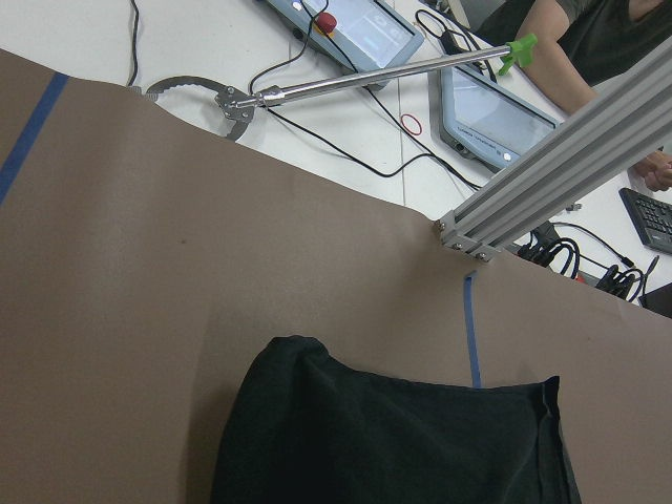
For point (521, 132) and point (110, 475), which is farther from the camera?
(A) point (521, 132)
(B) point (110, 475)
A
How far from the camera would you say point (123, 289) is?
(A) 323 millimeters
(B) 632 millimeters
A
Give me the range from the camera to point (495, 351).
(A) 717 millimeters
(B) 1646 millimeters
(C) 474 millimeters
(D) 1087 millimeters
C
